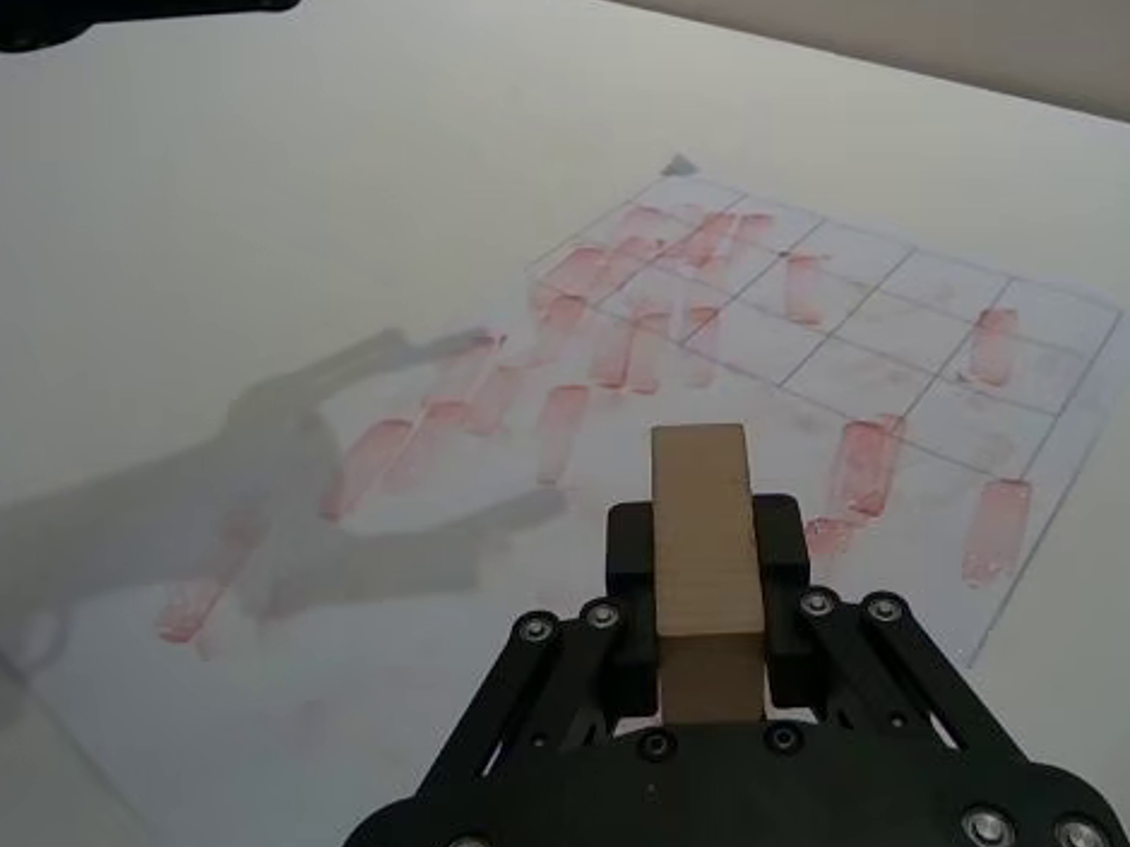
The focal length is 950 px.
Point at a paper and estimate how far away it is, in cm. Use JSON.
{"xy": [917, 391], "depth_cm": 29.4}
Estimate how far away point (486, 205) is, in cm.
39.9
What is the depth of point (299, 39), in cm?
57.5
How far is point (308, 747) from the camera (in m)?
0.206
